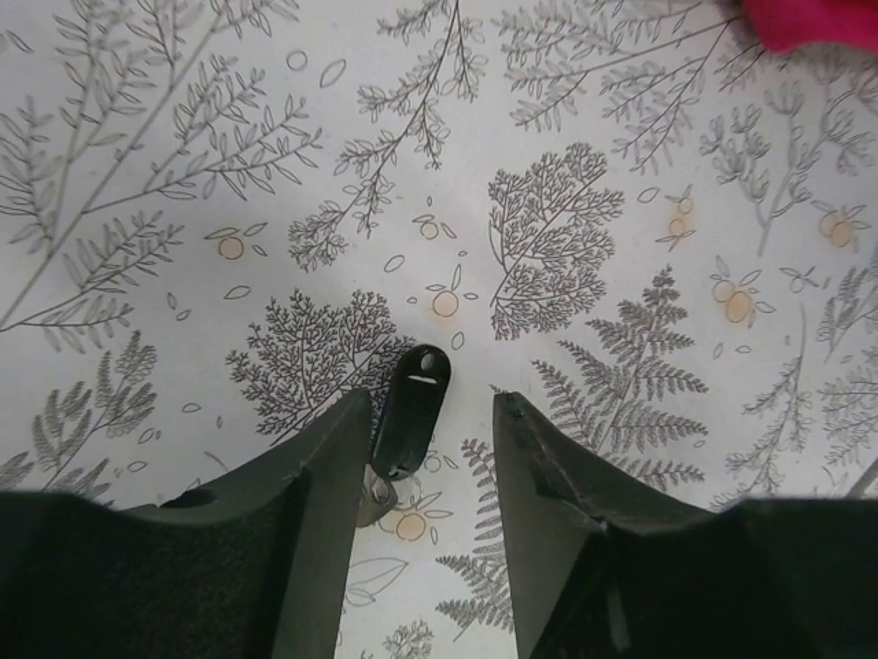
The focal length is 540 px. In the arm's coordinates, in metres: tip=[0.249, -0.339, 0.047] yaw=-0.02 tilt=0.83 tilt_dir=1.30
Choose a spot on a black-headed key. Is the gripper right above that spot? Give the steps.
Black-headed key: pixel (412, 408)
Going straight down, the gripper lands at: (407, 386)
Error right in the image: about 0.001 m
Error up in the image: about -0.007 m
Image right, in the arm's axes = (cos(yaw), sin(yaw)) = (cos(-0.02), sin(-0.02)) = (1.000, -0.020)
Image up, in the arm's axes = (-sin(yaw), cos(yaw)) = (0.020, 1.000)
Move = error right * image right + error up * image up = 0.001 * (1.000, -0.020) + (-0.007) * (0.020, 1.000) = (0.001, -0.007) m
Goal = tip + move = (0.249, -0.339) + (0.001, -0.007) = (0.250, -0.346) m
Distance to move = sqrt(0.001^2 + (-0.007)^2) = 0.007 m
Lined up (within 0.02 m)? 0.007 < 0.02, so yes
